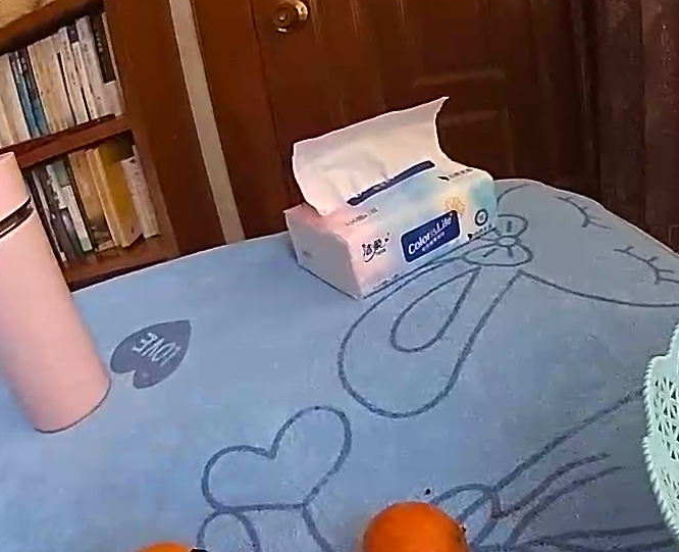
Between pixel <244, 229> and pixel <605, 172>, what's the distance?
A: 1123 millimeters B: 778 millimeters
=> B
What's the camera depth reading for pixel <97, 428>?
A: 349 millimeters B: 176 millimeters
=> A
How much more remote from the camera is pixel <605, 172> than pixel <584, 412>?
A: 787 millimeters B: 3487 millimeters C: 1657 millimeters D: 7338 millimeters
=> A
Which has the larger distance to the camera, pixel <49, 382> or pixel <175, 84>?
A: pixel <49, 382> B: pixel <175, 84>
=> B
